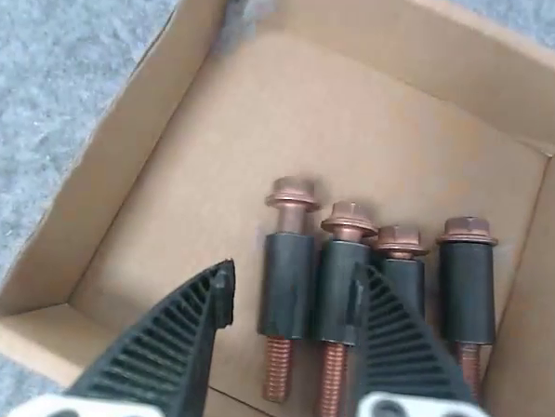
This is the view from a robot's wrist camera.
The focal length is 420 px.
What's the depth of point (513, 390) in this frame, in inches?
5.7

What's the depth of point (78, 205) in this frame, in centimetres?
14.0

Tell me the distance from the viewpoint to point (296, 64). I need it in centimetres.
18.6

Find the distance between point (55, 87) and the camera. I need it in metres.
0.176

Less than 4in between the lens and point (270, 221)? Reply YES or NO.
NO

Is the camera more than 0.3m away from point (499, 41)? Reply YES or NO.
NO

